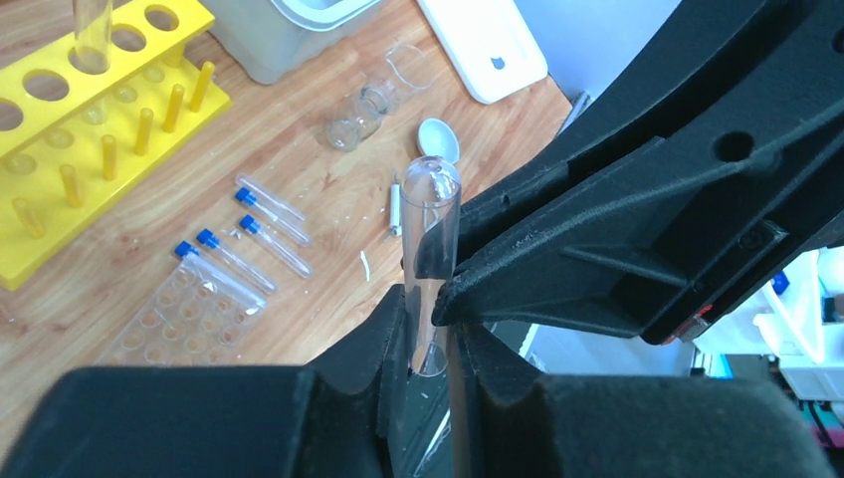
The left/right displacement of the yellow tube rack near (86, 141) relative to the tool tip is 276 millimetres to the left.
Along where the gripper points, the separation between its tips and the yellow tube rack near (86, 141) is 191 millimetres.
